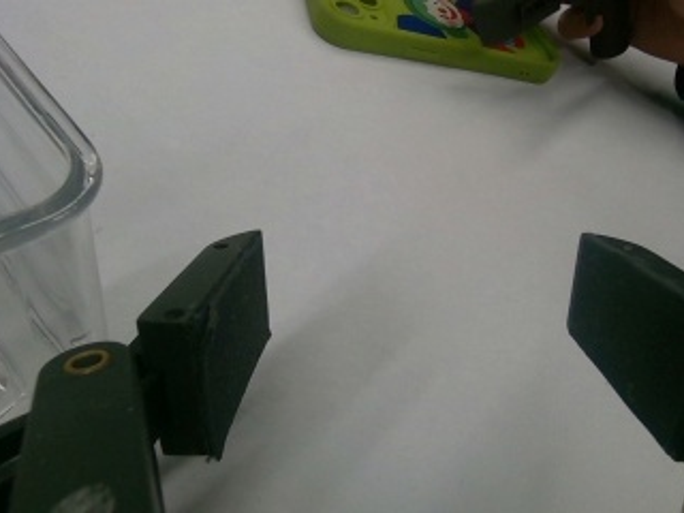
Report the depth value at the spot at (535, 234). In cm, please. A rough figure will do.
The estimated depth of the spot at (535, 234) from the camera is 20 centimetres.

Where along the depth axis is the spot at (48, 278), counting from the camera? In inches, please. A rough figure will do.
The spot at (48, 278) lies at roughly 5 inches from the camera.

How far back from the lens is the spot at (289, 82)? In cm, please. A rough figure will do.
The spot at (289, 82) sits 20 centimetres from the camera.

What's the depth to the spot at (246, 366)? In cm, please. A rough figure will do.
The spot at (246, 366) appears at a camera distance of 9 centimetres.

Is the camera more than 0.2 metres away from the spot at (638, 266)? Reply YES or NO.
NO.

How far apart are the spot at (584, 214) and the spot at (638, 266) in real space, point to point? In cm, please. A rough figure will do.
The vector from the spot at (584, 214) to the spot at (638, 266) has a length of 15 centimetres.

